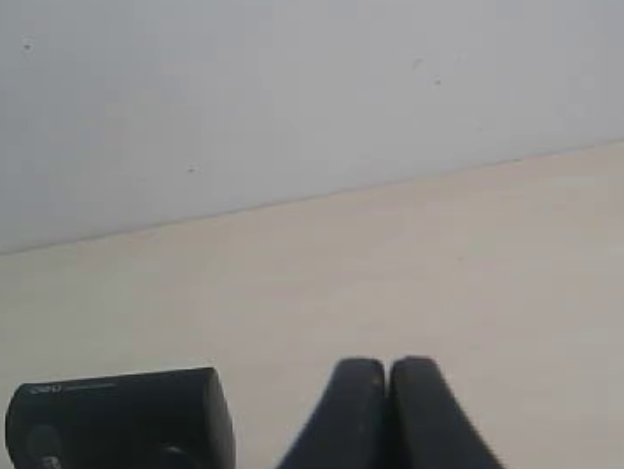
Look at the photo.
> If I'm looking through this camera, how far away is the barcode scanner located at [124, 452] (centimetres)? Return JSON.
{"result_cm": 40.7}
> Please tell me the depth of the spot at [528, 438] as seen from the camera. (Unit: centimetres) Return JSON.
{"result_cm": 42.1}
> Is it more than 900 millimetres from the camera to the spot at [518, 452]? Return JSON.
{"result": false}
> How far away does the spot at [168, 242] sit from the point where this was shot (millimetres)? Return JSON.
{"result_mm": 687}
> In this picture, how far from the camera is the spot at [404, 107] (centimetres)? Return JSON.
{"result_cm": 67.4}
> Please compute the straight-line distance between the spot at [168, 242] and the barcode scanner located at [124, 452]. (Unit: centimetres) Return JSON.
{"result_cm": 29.6}
